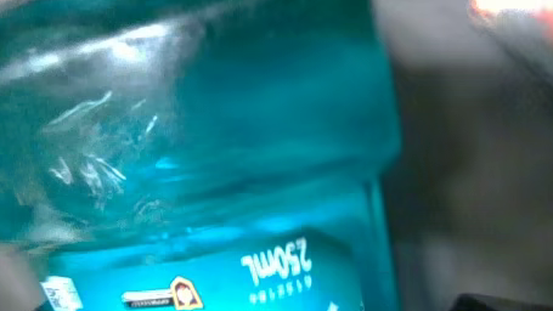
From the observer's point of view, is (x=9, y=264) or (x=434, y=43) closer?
(x=434, y=43)

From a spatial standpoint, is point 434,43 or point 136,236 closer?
point 136,236

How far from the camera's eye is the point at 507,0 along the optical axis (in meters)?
0.096

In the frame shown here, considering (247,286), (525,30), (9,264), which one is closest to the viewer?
(247,286)

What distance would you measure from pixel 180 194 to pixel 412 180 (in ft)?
0.230

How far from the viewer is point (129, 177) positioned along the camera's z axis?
0.062 meters

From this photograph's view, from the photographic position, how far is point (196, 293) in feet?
0.202

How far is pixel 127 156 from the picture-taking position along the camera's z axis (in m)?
0.062

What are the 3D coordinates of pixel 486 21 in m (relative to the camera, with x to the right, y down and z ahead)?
(0.051, -0.032, 0.098)

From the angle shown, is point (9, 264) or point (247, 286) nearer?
point (247, 286)

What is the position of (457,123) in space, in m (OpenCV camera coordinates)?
(0.047, -0.008, 0.104)

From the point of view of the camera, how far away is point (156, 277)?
62mm

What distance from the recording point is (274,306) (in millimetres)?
63

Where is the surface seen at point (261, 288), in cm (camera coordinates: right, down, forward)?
(-0.2, 2.1, 6.2)

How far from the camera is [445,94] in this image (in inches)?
4.07

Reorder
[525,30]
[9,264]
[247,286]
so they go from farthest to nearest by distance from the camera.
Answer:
[9,264]
[525,30]
[247,286]

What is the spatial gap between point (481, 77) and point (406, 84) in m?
0.018

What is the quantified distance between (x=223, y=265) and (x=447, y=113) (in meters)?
0.074

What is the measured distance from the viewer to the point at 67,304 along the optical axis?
6.6 cm

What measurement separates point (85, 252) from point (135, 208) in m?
0.012

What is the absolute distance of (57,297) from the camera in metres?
0.066
